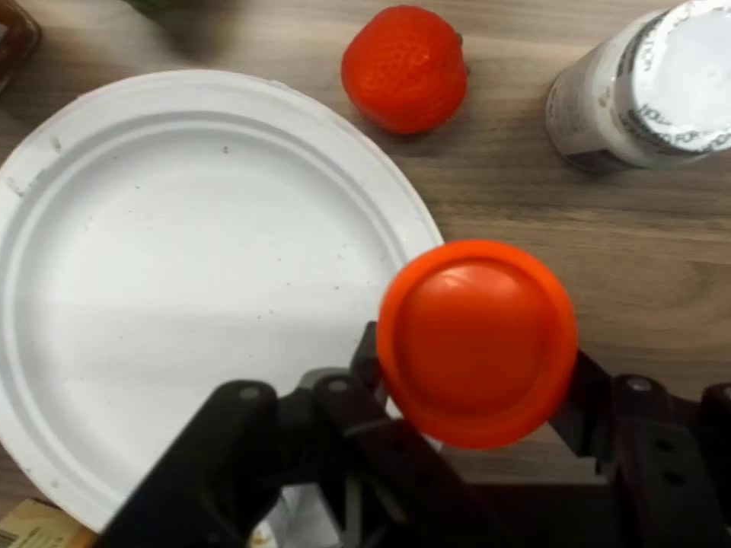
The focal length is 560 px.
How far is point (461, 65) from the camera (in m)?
0.199
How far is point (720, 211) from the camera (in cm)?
22.7
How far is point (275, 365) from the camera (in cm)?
25.6
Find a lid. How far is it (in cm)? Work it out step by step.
Position in the image: (476, 343)
Opposite edges: (477, 240), (477, 449)
Span in pixels = 449 − 240 = 209 px
Real span ≈ 5.5 cm
Distance = focal length × real span ÷ span in pixels = 560 × 5.5 ÷ 209 = 14.7 cm
